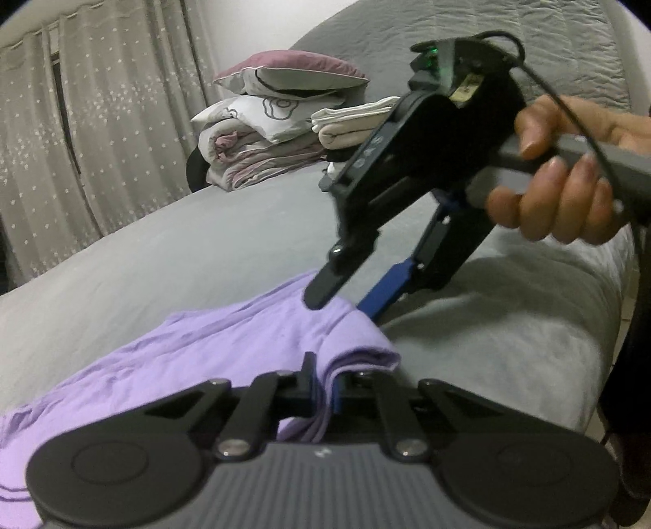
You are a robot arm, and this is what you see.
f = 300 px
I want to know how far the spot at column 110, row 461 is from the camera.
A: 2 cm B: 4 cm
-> B
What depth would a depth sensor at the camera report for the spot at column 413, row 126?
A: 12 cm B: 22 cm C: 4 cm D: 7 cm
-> A
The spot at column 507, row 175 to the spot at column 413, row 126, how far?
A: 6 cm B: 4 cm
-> A
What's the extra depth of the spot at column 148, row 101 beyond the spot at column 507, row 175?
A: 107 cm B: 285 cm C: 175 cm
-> C
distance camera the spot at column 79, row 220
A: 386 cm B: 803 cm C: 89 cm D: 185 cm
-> D
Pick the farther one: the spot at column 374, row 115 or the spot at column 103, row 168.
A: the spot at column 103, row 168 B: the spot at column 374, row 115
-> A
